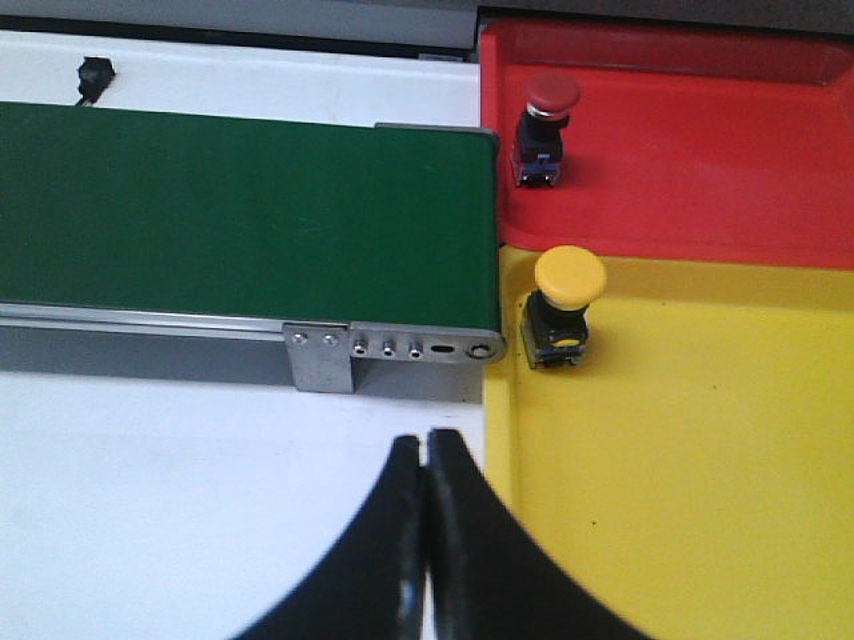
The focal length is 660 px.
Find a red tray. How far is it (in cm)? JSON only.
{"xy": [721, 160], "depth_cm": 50.7}
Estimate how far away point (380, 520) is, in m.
0.083
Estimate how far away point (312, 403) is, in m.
0.381
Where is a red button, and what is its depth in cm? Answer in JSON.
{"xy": [550, 96], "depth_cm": 42.8}
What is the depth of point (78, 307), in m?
0.329
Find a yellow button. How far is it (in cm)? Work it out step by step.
Pixel: (570, 276)
Opposite edges: (550, 250), (591, 302)
Size in pixels = √((591 - 550)² + (302 - 250)²) = 66 px
True size ≈ 3.6 cm
Distance = focal length · true size / size in pixels = 660 · 3.6 / 66 = 36.0 cm
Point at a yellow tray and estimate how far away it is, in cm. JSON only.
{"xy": [694, 467], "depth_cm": 36.1}
